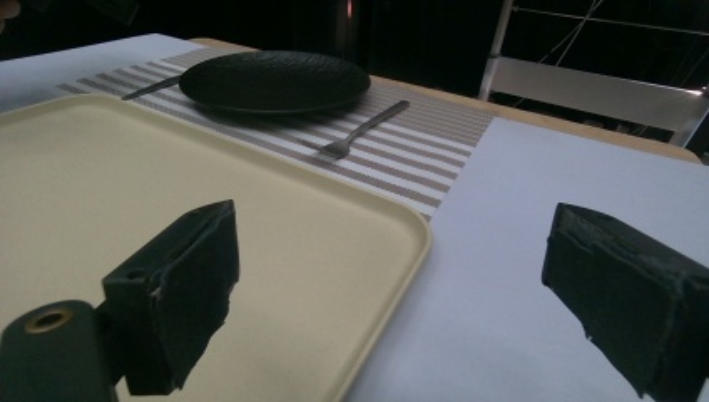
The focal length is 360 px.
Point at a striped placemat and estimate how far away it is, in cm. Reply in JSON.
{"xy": [405, 163], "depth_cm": 31.3}
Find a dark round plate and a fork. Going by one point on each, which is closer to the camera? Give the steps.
Dark round plate: pixel (270, 81), depth ≈ 43.5 cm
Fork: pixel (335, 149), depth ≈ 32.1 cm
Compare the depths: 32.1 < 43.5
Closer: fork
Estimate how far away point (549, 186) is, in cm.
29.7
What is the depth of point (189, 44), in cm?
58.5
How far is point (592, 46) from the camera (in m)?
1.571
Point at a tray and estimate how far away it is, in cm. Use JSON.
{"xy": [109, 166], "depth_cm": 27.9}
